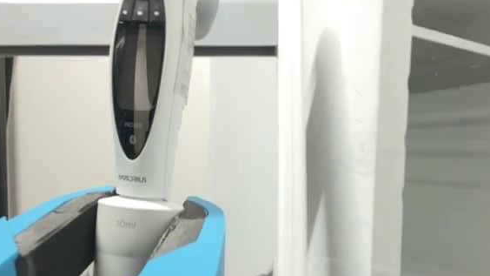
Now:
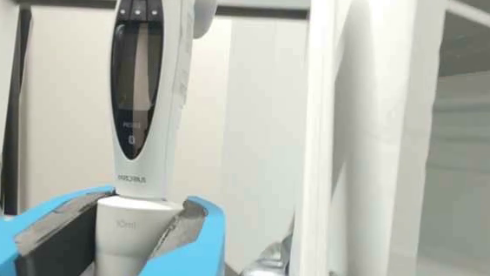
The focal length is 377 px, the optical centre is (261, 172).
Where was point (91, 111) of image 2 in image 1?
[79, 137]
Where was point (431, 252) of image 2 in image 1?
[423, 268]
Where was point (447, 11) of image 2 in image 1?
[414, 37]
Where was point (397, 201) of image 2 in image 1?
[375, 234]
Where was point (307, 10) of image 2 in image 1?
[275, 46]
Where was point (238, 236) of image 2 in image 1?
[226, 265]
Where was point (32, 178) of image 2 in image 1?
[22, 208]
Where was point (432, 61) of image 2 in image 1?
[401, 91]
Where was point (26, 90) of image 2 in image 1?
[13, 120]
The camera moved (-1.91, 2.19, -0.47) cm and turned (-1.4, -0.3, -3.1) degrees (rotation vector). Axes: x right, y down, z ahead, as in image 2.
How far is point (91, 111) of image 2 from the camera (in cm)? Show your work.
Match in image 1: (79, 137)
Lens distortion: small
Corrected for the turn = (79, 137) rotated by (1.4, 0.3, 3.1) degrees = (83, 118)
Parallax in x = 83 - 91 = -8 px, too small to triangulate
Depth by eye ≈ 112.3 cm
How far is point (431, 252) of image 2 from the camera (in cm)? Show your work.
Match in image 1: (423, 268)
Lens distortion: small
Corrected for the turn = (423, 268) rotated by (1.4, 0.3, 3.1) degrees = (419, 267)
Parallax in y = 267 - 252 = 15 px
Pixels from centre = 267 - 172 = 95 px
Depth = (focal length × move down - pixels from centre × move ahead) / parallax = (377 × 2.19 - 95 × (-0.47)) / 15 = (825.63 - (-44.65)) / 15 = 870.28 / 15 = 58.0 cm
